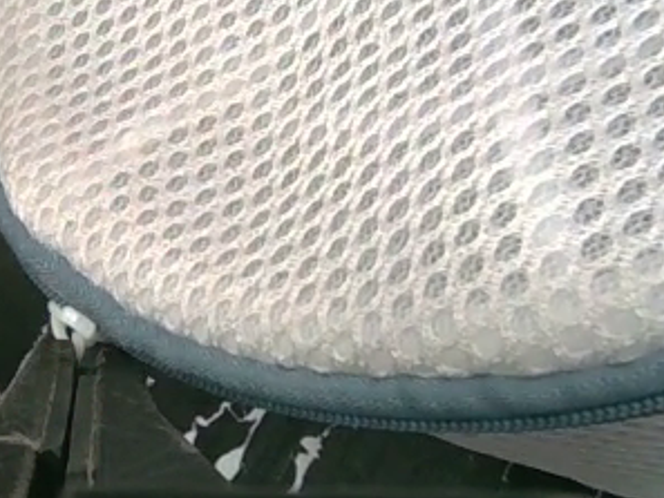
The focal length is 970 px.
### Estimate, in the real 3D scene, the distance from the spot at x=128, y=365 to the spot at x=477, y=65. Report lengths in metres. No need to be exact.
0.06 metres

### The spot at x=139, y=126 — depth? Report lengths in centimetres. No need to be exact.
14 centimetres

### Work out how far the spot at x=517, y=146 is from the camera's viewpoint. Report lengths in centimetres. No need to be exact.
12 centimetres

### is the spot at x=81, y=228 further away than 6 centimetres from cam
Yes

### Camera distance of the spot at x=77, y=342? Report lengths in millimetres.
129 millimetres

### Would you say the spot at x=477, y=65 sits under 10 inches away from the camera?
Yes

